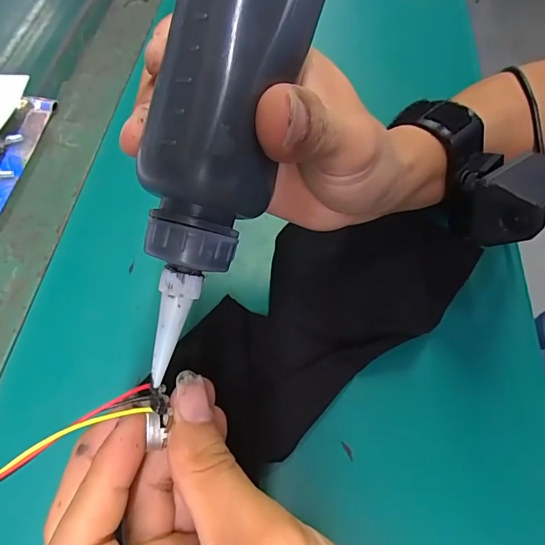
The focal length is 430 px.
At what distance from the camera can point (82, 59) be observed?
0.37 meters

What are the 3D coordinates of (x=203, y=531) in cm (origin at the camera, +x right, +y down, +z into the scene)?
(-2.1, 7.5, 12.6)

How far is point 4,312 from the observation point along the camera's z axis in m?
0.25

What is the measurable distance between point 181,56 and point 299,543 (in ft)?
0.46

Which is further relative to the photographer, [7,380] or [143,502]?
[7,380]

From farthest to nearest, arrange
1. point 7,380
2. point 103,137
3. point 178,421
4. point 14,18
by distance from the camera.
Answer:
point 14,18 > point 103,137 > point 7,380 > point 178,421

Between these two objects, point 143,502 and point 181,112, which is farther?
point 143,502

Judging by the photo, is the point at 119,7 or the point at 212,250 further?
the point at 119,7

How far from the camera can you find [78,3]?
426 mm

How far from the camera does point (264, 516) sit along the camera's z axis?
125 mm

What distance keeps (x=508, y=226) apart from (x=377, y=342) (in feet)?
0.29

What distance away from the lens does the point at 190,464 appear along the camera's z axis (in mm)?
133

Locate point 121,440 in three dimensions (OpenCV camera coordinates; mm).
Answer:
(-49, 53, 132)

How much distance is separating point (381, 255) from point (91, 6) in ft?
1.32

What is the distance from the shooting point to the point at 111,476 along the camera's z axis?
4.96 inches

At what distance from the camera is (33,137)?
0.32m

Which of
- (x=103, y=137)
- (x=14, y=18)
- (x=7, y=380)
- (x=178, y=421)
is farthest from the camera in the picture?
(x=14, y=18)

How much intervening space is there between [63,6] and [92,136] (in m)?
0.22

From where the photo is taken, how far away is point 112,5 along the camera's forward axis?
1.361 feet

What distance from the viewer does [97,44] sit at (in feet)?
1.25

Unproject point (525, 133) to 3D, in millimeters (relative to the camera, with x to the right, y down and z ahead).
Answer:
(144, -81, 261)

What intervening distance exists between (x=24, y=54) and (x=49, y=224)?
217mm

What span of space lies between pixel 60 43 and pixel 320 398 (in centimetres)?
40.5
